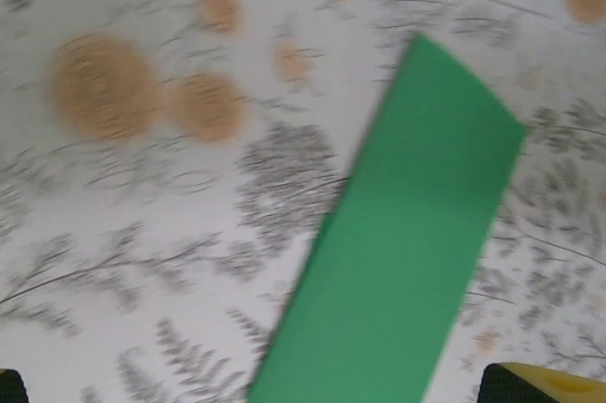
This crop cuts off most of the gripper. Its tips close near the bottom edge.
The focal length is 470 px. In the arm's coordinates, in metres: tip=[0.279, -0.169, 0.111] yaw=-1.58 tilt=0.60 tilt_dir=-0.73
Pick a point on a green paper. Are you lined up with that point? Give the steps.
Green paper: pixel (348, 367)
Spot straight below the gripper: (149, 302)
Error right in the picture ≈ 0.093 m
Error up in the picture ≈ -0.040 m
Picture right, in the arm's axes = (cos(yaw), sin(yaw)) = (cos(-1.58), sin(-1.58)) = (-0.009, -1.000)
Picture up, in the arm's axes = (-sin(yaw), cos(yaw)) = (1.000, -0.009)
Move = error right × picture right + error up × picture up = 0.093 × (-0.009, -1.000) + (-0.040) × (1.000, -0.009) = (-0.041, -0.093) m
Target = tip + move = (0.279, -0.169) + (-0.041, -0.093) = (0.238, -0.262) m
Distance to move = √((-0.041)² + (-0.093)²) = 0.102 m
Lined up (within 0.02 m)? 0.102 ≥ 0.02, so no
